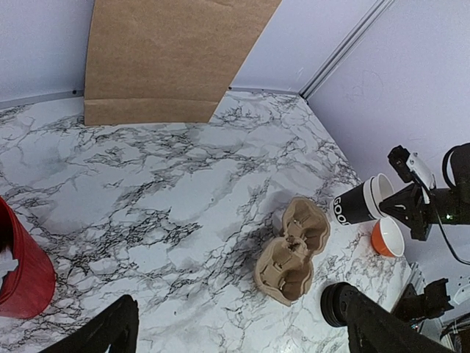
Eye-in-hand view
What lateral offset do the fingertips have to make up to be aligned with the brown paper bag near column 165, row 58?
a. right by 4.5 in
b. left by 4.5 in
Answer: b. left by 4.5 in
what's the forward distance to the brown paper bag near column 165, row 58 from the fingertips along the approach axis
a. 12.5 in
b. 128.6 in
c. 59.1 in
d. 27.2 in
Answer: a. 12.5 in
how far ahead of the gripper tips is the cup near column 356, row 206 along its axis
a. 7.9 in
b. 12.6 in
c. 31.9 in
d. 20.1 in
Answer: b. 12.6 in
I need to center on the cup near column 356, row 206. Shift left or right?
a. left
b. right
Answer: b. right
